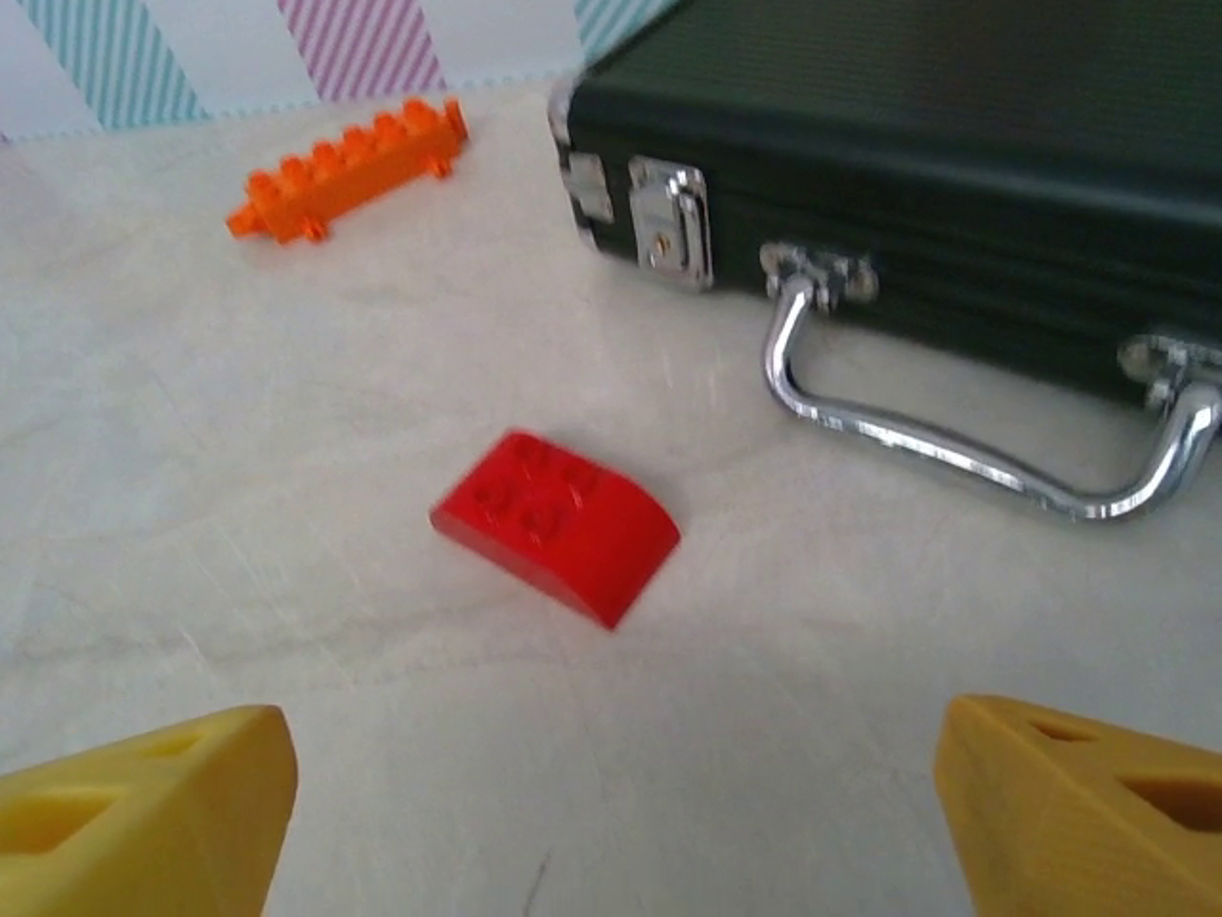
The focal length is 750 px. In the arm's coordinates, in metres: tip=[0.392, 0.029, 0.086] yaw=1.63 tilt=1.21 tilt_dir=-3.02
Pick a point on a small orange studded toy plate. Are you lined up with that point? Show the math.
Small orange studded toy plate: at (409, 142)
Going straight down, the gripper lands at: (675, 889)
Error right in the image ≈ -0.100 m
Error up in the image ≈ 0.304 m
Image right, in the arm's axes = (cos(yaw), sin(yaw)) = (cos(1.63), sin(1.63)) = (-0.059, 0.998)
Image up, in the arm's axes = (-sin(yaw), cos(yaw)) = (-0.998, -0.059)
Move = error right × image right + error up × image up = -0.100 × (-0.059, 0.998) + 0.304 × (-0.998, -0.059) = (-0.297, -0.118) m
Goal = tip + move = (0.392, 0.029) + (-0.297, -0.118) = (0.095, -0.089) m
Distance to move = √((-0.297)² + (-0.118)²) = 0.320 m
Lined up (within 0.02 m)? 0.320 ≥ 0.02, so no
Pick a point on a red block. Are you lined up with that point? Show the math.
Red block: at (562, 520)
Going straight down, the gripper lands at: (675, 889)
Error right in the image ≈ -0.020 m
Error up in the image ≈ 0.077 m
Image right, in the arm's axes = (cos(yaw), sin(yaw)) = (cos(1.63), sin(1.63)) = (-0.059, 0.998)
Image up, in the arm's axes = (-sin(yaw), cos(yaw)) = (-0.998, -0.059)
Move = error right × image right + error up × image up = -0.020 × (-0.059, 0.998) + 0.077 × (-0.998, -0.059) = (-0.076, -0.025) m
Goal = tip + move = (0.392, 0.029) + (-0.076, -0.025) = (0.316, 0.004) m
Distance to move = √((-0.076)² + (-0.025)²) = 0.080 m
Lined up (within 0.02 m)? 0.080 ≥ 0.02, so no
